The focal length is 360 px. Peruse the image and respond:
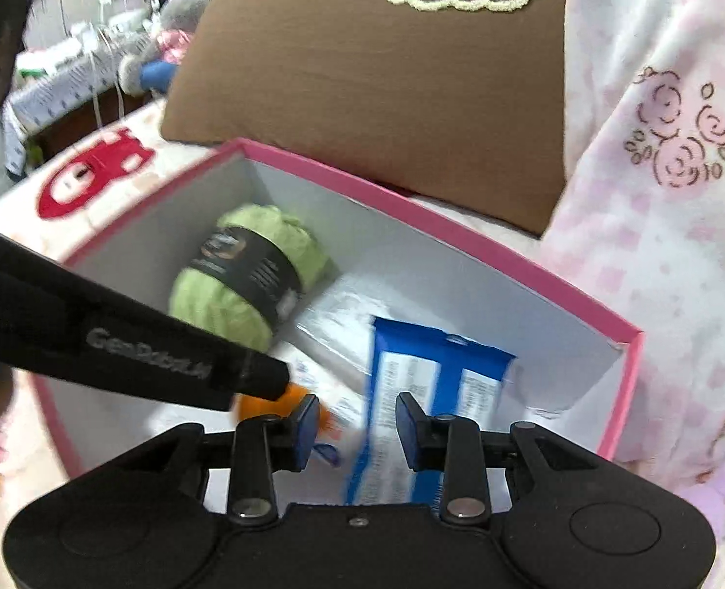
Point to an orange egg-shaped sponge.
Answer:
[296, 395]

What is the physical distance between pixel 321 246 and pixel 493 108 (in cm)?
17.0

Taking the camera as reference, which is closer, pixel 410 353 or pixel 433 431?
pixel 433 431

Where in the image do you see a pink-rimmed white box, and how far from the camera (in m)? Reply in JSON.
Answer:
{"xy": [459, 238], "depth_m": 0.176}

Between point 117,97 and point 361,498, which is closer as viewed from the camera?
point 361,498

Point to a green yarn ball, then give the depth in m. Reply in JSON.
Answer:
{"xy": [249, 285], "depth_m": 0.213}

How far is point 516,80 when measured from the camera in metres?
0.219

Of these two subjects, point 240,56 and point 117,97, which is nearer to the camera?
point 240,56

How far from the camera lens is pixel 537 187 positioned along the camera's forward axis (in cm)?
25.6

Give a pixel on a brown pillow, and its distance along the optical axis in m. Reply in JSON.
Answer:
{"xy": [362, 81], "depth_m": 0.295}

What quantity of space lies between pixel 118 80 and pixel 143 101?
0.138 metres

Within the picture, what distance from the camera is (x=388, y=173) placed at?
1.124ft

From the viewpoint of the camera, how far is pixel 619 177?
168 mm

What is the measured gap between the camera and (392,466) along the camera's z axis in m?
0.166

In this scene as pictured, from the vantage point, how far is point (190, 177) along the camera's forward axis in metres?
0.230

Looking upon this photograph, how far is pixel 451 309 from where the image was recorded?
0.211 metres

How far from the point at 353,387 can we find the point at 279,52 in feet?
1.182

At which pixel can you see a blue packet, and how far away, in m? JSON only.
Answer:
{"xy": [435, 359], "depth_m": 0.188}

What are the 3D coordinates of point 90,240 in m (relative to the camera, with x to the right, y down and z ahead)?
(-0.176, -0.039, 0.187)

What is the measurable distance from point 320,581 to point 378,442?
13.6 cm

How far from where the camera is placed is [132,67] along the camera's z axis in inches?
27.87

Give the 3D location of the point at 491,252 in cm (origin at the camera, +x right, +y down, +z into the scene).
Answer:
(6.2, -2.1, 16.7)
